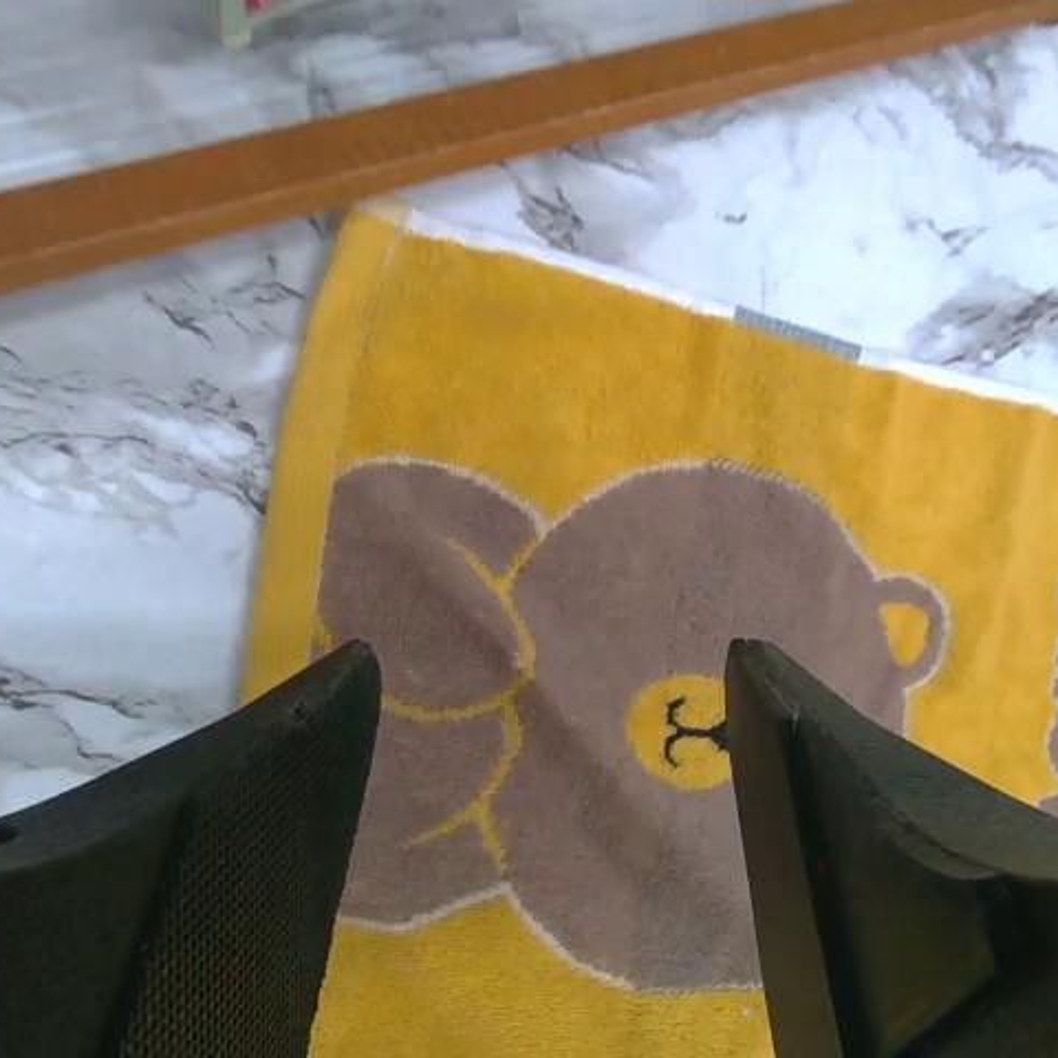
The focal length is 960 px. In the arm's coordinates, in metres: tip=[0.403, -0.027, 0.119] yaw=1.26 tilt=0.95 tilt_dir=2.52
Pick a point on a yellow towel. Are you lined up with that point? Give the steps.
Yellow towel: at (605, 483)
Spot straight below the gripper: (400, 617)
Error right in the image ≈ 0.058 m
Error up in the image ≈ 0.036 m
Image right, in the arm's axes = (cos(yaw), sin(yaw)) = (cos(1.26), sin(1.26)) = (0.306, 0.952)
Image up, in the arm's axes = (-sin(yaw), cos(yaw)) = (-0.952, 0.306)
Move = error right × image right + error up × image up = 0.058 × (0.306, 0.952) + 0.036 × (-0.952, 0.306) = (-0.017, 0.066) m
New position = tip + move = (0.403, -0.027) + (-0.017, 0.066) = (0.386, 0.039) m
Length of the move = √((-0.017)² + 0.066²) = 0.068 m
Lined up (within 0.02 m)? 0.068 ≥ 0.02, so no
